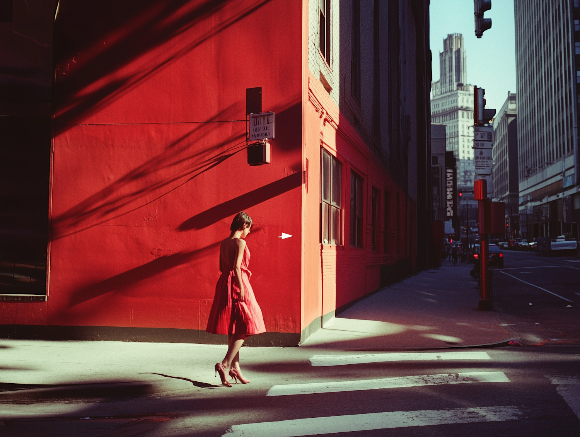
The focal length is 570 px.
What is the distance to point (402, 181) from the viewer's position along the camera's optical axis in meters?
26.1

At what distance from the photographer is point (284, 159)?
9.10 m

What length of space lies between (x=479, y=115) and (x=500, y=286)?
10.0m

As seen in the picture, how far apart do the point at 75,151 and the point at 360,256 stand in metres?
8.37

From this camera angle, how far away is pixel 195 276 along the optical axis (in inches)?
363

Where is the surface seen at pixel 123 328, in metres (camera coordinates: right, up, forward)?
(-2.72, -1.80, 9.30)

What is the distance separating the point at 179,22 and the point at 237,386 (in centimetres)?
629

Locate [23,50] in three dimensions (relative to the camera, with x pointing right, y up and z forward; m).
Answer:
(-4.62, 2.91, 9.84)

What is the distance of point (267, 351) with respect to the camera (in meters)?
8.56

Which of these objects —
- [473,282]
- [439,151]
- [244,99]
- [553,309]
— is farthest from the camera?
[439,151]

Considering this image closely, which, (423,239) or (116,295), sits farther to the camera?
(423,239)

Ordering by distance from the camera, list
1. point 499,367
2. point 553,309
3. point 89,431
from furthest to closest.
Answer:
point 553,309
point 499,367
point 89,431

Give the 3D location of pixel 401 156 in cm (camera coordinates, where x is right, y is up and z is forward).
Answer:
(512, 283, 2603)

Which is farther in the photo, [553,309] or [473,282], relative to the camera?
[473,282]

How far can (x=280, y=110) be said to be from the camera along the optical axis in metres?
9.16

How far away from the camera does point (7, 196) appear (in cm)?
980

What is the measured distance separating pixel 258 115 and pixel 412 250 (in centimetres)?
2341

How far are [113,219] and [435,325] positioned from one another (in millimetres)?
6449

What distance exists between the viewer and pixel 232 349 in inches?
245

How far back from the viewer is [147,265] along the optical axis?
9375 millimetres

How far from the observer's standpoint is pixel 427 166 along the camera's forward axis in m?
41.9

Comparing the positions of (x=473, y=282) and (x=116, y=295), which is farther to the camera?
(x=473, y=282)

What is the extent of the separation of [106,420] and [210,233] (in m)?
4.52
